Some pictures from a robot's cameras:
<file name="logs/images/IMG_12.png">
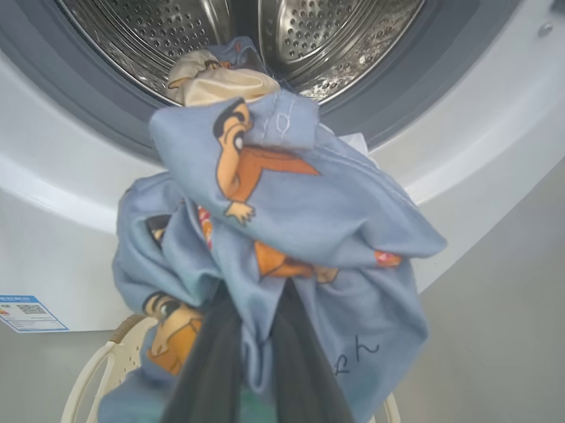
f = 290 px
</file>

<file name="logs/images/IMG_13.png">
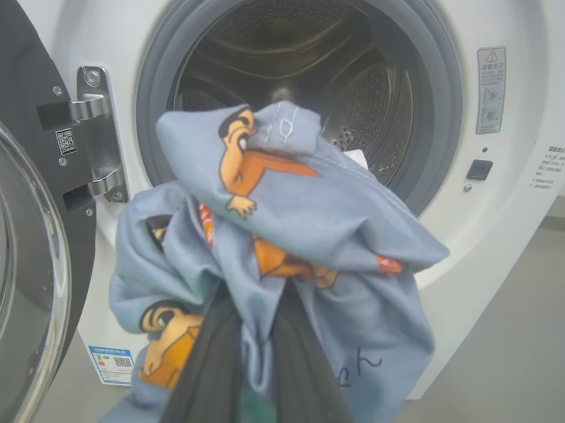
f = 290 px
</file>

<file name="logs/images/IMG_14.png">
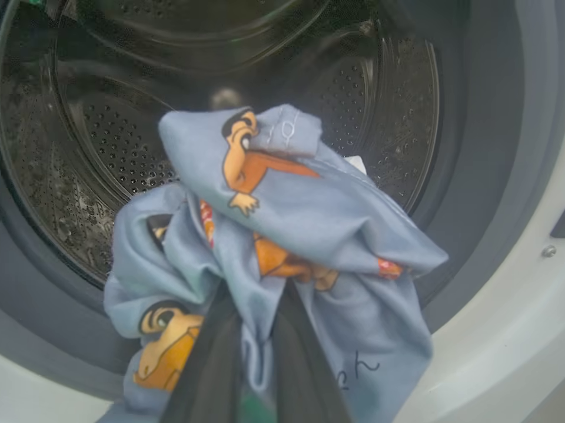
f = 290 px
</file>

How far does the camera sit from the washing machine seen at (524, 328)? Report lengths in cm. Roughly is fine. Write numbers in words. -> Twenty-two centimetres
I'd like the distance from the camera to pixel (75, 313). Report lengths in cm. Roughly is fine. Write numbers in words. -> Twenty centimetres
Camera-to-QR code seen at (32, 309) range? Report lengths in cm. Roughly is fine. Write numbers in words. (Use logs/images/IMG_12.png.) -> Thirty-two centimetres
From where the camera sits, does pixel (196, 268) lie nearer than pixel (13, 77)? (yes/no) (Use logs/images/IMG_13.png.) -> Yes
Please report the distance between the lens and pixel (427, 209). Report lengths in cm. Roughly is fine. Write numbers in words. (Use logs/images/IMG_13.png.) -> Thirty-five centimetres
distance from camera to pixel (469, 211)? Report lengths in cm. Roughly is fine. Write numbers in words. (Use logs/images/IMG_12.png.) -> Thirty-one centimetres
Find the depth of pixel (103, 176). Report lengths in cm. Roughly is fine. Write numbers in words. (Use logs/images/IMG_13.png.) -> Twenty-eight centimetres
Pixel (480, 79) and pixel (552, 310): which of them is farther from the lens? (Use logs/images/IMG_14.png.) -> Pixel (552, 310)
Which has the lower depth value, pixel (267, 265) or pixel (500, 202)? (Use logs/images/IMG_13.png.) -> Pixel (267, 265)
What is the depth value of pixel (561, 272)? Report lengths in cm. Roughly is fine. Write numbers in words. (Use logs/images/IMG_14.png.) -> Twenty centimetres
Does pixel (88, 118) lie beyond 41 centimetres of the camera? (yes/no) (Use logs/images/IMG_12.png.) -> No
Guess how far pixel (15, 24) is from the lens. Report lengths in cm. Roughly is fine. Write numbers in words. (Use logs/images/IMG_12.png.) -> Fourteen centimetres
